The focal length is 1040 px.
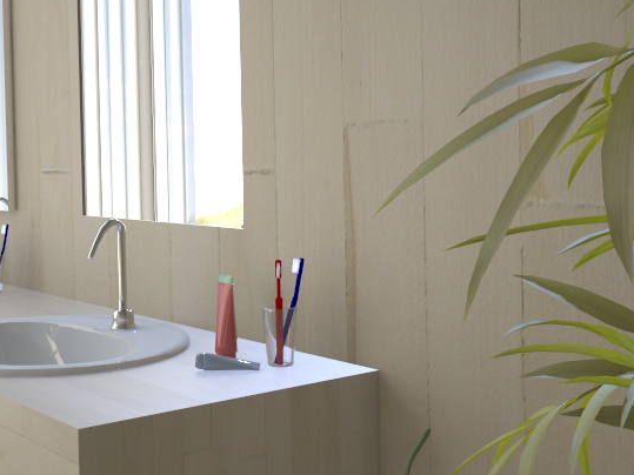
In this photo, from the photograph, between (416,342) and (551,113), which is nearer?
(551,113)

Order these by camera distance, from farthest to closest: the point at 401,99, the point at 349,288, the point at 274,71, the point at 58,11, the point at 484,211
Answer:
the point at 58,11, the point at 274,71, the point at 349,288, the point at 401,99, the point at 484,211

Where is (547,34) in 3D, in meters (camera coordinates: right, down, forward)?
(0.31, -0.27, 1.39)

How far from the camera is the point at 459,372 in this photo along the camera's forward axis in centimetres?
155

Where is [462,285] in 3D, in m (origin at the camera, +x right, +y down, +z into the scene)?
(0.21, 0.07, 1.54)

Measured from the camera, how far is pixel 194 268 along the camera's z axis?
2.09m

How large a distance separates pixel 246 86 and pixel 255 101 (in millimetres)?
41

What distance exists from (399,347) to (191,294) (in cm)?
59

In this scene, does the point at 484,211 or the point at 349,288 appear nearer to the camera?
the point at 484,211

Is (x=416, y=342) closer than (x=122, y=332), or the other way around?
(x=416, y=342)

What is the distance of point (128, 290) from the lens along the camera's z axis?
2.30m

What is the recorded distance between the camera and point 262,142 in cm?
188

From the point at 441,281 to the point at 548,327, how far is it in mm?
198

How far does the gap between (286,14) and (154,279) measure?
690mm

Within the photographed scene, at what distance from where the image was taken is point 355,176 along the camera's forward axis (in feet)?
5.57

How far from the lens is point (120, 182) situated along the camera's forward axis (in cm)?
231

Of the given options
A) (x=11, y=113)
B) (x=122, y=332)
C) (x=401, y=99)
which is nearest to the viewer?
(x=401, y=99)

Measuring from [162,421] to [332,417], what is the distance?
31 centimetres

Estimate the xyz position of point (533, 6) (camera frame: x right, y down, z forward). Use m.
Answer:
(0.29, -0.31, 1.40)

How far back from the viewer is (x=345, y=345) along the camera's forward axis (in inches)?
68.8

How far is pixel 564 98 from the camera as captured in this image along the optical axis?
1376mm

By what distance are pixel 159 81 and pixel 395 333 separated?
2.70 feet

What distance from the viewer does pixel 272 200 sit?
187 cm
